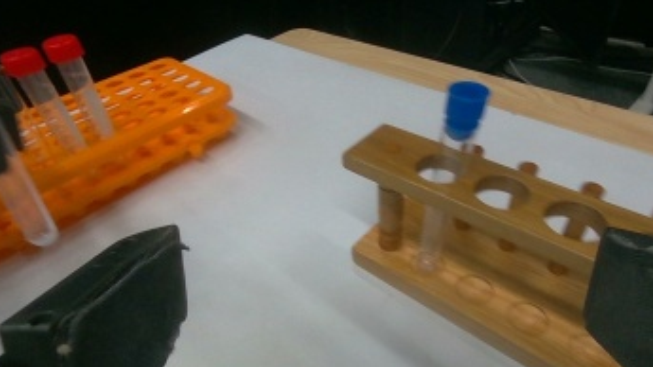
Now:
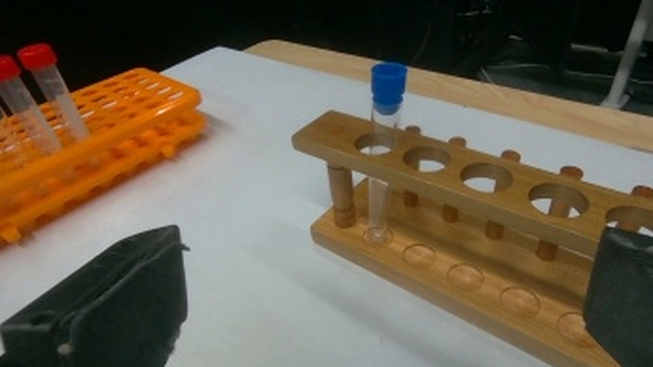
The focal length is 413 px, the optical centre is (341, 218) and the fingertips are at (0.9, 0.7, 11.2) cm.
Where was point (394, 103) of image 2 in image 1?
[469, 129]
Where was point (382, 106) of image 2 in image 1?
[455, 130]
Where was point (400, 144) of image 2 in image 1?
[469, 172]
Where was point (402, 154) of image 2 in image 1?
[472, 184]
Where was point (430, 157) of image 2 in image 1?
[501, 188]
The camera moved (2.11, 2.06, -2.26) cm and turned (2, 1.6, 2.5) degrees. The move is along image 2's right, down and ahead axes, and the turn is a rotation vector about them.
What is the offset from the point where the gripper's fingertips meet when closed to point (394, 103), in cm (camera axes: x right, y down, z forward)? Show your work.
Match in image 1: (469, 129)
Lens distortion: small
Without the rotation = (469, 129) rotated by (-2, -1.6, -2.5) degrees = (452, 139)
Shift in x = 452 - 394 = 58 px
Pixels from centre = 452 - 341 = 111 px
Depth = (focal length * move right - pixels from centre * move ahead) / shift = (413 * 2.11 - 111 * (-2.26)) / 58 = (871.43 - (-250.86)) / 58 = 1122.29 / 58 = 19.3 cm
Right of the camera = (x - centre x) * depth / focal length = (394 - 341) * 19.3 / 413 = 2.5 cm
Down from the camera = (y - centre y) * depth / focal length = (103 - 218) * 19.3 / 413 = -5.4 cm
Offset = (right, down, depth) - fingertips = (2.5, -5.4, 19.3) - (0.9, 0.7, 11.2) = (1.6, -6.1, 8.1) cm
Would closing now pinch that exact spot? no
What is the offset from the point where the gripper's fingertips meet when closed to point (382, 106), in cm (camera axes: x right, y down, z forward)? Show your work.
Match in image 1: (455, 130)
Lens distortion: small
Without the rotation = (455, 130) rotated by (-2, -1.6, -2.5) degrees = (438, 141)
Shift in x = 438 - 382 = 56 px
Pixels from centre = 438 - 341 = 97 px
Depth = (focal length * move right - pixels from centre * move ahead) / shift = (413 * 2.11 - 97 * (-2.26)) / 56 = (871.43 - (-219.22)) / 56 = 1090.65 / 56 = 19.5 cm
Right of the camera = (x - centre x) * depth / focal length = (382 - 341) * 19.5 / 413 = 1.9 cm
Down from the camera = (y - centre y) * depth / focal length = (106 - 218) * 19.5 / 413 = -5.3 cm
Offset = (right, down, depth) - fingertips = (1.9, -5.3, 19.5) - (0.9, 0.7, 11.2) = (1.0, -6.0, 8.3) cm
Would closing now pinch that exact spot? no
